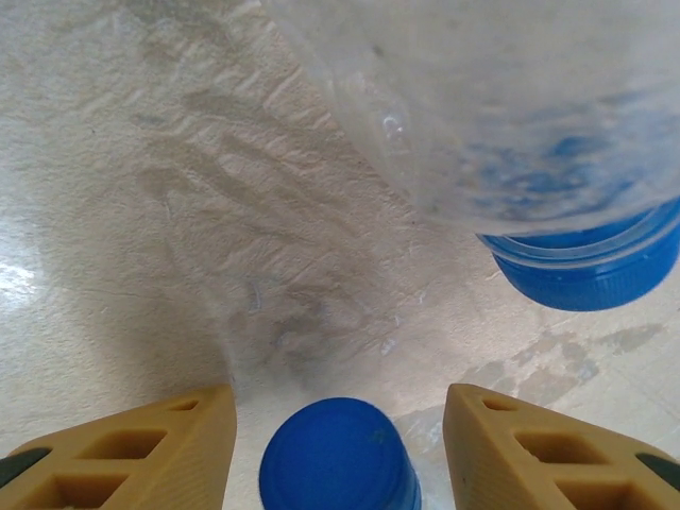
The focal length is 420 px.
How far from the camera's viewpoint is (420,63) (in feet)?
0.233

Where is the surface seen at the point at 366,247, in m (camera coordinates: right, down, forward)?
(0.006, -0.001, 0.090)

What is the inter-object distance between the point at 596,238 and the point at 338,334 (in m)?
0.059

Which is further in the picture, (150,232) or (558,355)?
(558,355)

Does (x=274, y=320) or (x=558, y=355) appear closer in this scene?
(x=274, y=320)

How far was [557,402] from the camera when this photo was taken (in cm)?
15.9

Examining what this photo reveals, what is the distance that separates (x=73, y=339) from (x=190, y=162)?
1.60 inches

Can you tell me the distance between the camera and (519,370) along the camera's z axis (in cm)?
13.8

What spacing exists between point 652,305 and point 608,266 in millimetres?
114

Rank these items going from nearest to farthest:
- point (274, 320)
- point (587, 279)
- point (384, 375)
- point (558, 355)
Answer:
1. point (587, 279)
2. point (274, 320)
3. point (384, 375)
4. point (558, 355)

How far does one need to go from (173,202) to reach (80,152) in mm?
15

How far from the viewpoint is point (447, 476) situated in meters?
0.158

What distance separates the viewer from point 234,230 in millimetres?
78

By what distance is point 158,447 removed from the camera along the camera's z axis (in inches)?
2.54

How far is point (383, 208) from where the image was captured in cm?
8.7

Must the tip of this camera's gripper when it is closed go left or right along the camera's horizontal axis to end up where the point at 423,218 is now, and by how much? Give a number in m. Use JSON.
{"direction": "right", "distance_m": 0.018}

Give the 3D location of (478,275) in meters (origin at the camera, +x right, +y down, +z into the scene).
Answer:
(0.036, 0.006, 0.108)

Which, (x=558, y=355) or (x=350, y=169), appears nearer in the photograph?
(x=350, y=169)

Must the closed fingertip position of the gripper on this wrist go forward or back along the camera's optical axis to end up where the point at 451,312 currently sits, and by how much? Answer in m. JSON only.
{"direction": "forward", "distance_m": 0.017}

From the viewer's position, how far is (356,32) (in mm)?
68

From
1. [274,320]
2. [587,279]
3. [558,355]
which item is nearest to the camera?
[587,279]

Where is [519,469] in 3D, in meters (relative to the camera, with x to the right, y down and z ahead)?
(0.026, 0.031, 0.059)

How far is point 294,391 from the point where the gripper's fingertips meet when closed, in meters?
0.016

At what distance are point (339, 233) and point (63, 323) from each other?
54mm

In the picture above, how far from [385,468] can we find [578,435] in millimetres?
34

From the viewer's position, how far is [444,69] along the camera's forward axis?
7.2 centimetres

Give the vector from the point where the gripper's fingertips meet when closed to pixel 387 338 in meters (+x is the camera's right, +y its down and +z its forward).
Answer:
(0.012, -0.012, 0.013)
